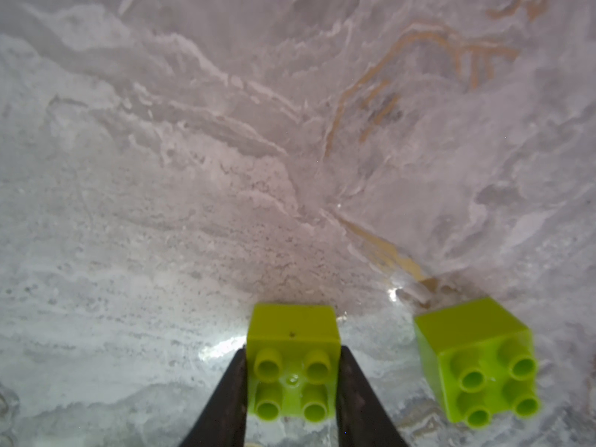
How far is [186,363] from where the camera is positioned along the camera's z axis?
0.112 m

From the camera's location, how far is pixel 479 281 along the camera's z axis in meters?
0.104

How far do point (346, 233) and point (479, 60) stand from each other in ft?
0.221

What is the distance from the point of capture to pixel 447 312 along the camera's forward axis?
0.341ft

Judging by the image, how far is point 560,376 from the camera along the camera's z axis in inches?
4.63

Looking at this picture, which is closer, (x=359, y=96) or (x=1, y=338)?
(x=359, y=96)

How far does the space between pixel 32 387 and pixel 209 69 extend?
0.156 meters

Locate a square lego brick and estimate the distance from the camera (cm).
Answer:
[293,328], 8.8 cm

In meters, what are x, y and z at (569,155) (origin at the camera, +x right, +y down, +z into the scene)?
(0.095, -0.022, 0.091)

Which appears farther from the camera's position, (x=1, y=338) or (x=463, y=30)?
(x=1, y=338)

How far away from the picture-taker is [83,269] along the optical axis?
9.9cm

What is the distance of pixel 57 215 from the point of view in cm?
9.2

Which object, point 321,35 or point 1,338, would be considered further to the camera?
point 1,338

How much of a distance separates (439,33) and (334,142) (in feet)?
0.144

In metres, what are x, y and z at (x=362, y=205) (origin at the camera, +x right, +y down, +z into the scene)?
(0.024, -0.006, 0.094)

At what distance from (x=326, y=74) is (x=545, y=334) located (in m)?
0.134

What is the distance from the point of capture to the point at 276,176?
90mm

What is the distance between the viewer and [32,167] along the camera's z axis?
0.286 ft
